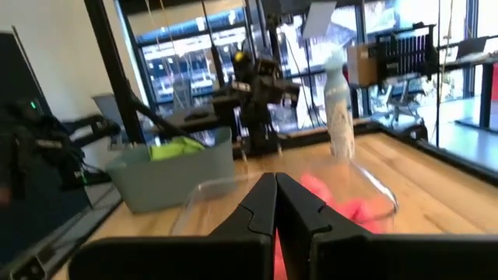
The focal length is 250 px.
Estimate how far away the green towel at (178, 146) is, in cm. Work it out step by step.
True size ≈ 11.3 cm
Edge pixels: (150, 153), (198, 142)
Apparent size = sqrt((198 - 150)^2 + (153 - 142)^2) = 49 px
Depth = focal length * true size / apparent size = 250 * 11.3 / 49 = 57.7 cm
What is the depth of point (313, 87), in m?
3.802
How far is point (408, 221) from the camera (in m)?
0.372
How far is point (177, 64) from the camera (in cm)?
374.5
